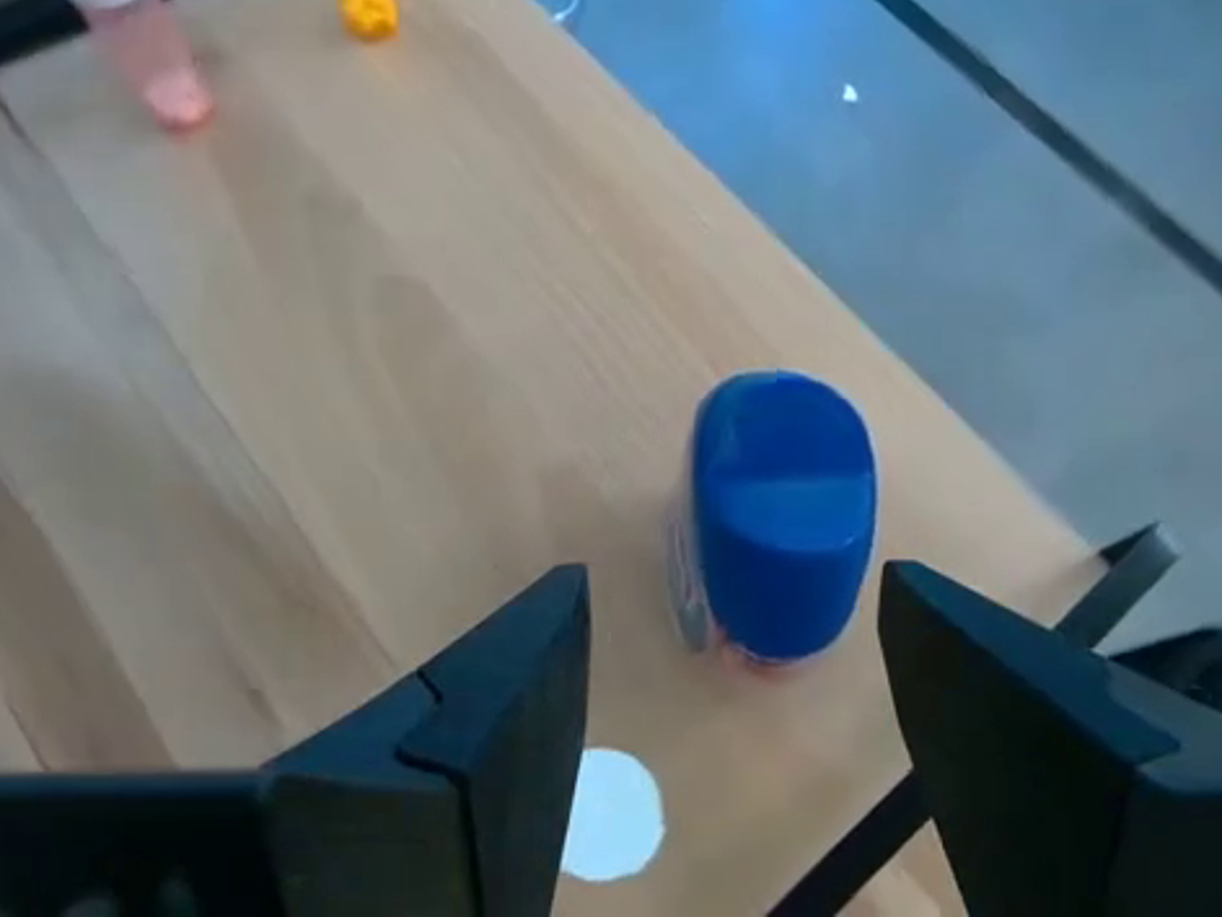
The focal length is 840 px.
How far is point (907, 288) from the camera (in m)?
1.51
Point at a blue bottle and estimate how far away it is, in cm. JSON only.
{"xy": [775, 498], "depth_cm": 17.7}
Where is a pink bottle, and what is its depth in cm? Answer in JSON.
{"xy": [130, 24], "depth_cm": 27.2}
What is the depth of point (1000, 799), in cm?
7.6
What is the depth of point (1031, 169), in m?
1.66
